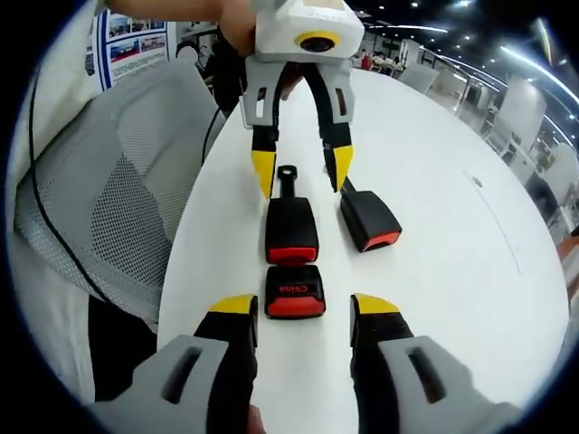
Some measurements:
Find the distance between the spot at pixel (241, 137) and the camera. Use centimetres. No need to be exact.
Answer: approximately 34 cm
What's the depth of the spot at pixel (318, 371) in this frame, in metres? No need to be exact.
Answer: approximately 0.12 m
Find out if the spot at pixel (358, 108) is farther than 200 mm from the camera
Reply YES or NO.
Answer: YES
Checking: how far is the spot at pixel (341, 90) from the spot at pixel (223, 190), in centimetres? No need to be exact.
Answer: approximately 19 cm
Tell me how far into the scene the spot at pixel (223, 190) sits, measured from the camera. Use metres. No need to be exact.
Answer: approximately 0.25 m
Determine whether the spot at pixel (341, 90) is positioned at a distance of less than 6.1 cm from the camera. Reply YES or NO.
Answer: NO
